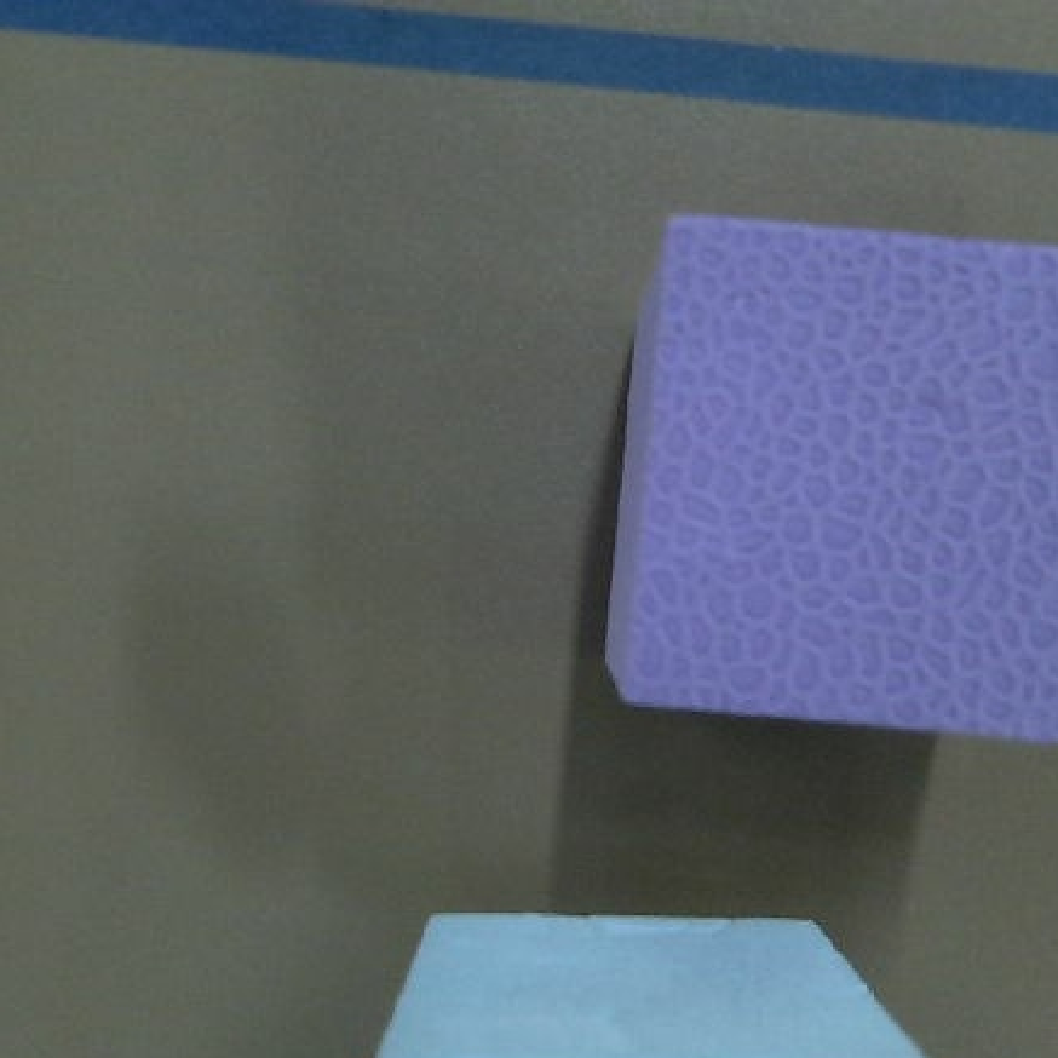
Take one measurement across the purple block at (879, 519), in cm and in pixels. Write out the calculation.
Physical size: about 5.9 cm
Opposite edges: (861, 724), (905, 234)
Size in the image = sqrt((905 - 861)^2 + (724 - 234)^2) = 492 px
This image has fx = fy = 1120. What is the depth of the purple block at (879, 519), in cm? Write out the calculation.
Distance = focal length * physical size / size in the image = 1120 * 5.9 / 492 = 13.4 cm
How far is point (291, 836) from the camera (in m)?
0.200
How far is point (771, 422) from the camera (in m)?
0.135
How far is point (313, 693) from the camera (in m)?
0.199
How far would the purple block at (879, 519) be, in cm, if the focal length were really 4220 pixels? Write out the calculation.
Distance = focal length * physical size / size in the image = 4220 * 5.9 / 492 = 50.6 cm
